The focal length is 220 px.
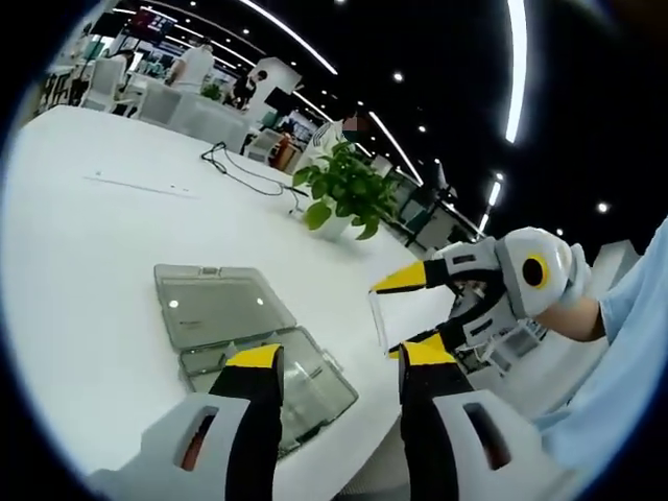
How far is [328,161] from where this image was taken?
2.220 feet

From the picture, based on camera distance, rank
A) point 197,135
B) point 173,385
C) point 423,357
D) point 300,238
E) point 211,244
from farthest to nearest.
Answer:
point 197,135 → point 300,238 → point 211,244 → point 173,385 → point 423,357

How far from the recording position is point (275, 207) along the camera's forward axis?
26.95 inches

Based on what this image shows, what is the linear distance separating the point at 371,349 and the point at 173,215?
447 mm

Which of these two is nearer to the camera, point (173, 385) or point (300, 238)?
point (173, 385)

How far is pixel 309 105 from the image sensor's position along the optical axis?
481.6cm

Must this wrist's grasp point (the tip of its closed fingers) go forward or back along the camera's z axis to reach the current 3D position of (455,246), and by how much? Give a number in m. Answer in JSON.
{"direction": "forward", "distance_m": 0.063}

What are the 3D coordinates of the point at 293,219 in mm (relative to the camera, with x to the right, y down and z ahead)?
(-147, -95, 696)

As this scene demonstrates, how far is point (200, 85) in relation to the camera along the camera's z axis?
4.510 feet

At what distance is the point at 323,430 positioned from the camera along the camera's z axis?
0.188 metres

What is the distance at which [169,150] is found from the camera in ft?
1.634

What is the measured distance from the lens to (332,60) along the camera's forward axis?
3315 mm

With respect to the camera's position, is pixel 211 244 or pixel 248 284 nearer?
pixel 248 284

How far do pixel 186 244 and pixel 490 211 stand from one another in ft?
19.394

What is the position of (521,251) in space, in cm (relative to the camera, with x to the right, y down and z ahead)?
(14.8, 0.2, 13.4)

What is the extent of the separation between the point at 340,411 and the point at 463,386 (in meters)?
0.173

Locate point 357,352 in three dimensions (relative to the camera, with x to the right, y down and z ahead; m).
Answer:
(0.031, 0.180, 0.353)

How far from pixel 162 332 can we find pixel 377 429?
29.4 cm

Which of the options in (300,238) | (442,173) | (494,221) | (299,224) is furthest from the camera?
(494,221)

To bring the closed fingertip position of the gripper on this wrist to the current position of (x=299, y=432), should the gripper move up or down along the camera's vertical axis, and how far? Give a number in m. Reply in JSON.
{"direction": "down", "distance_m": 0.102}

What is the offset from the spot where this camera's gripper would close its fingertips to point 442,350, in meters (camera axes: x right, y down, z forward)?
(0.080, 0.024, 0.035)

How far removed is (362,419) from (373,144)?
19.182ft

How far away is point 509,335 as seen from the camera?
59.95 inches

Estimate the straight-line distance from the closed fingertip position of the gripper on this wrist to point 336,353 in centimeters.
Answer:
23.2

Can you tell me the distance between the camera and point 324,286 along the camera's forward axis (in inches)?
18.66

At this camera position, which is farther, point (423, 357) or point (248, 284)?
point (248, 284)

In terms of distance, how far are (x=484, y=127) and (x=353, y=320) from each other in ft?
12.985
